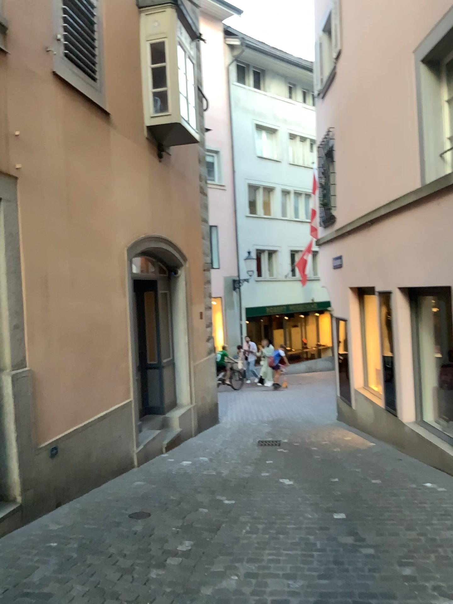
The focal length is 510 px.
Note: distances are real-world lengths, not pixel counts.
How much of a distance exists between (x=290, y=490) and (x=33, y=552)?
238 centimetres

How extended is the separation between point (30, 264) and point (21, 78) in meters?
1.55

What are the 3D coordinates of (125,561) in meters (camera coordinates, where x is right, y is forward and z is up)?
(-0.65, 3.28, -1.73)

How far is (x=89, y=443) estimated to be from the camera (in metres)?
4.97

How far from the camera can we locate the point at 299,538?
3652mm

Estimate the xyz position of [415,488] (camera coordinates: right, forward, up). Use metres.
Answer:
(1.81, 4.82, -1.84)

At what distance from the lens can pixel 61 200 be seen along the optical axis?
479cm

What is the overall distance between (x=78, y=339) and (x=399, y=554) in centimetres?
333

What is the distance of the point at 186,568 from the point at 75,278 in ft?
9.50

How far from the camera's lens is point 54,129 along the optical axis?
4.73m

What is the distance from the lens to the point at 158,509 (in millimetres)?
4340

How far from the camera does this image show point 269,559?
3.29 meters

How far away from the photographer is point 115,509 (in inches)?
170

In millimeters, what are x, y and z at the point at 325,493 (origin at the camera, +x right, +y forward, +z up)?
(937, 4738, -1851)

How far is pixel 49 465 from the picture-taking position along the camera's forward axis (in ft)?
14.4

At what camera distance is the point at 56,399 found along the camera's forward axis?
180 inches
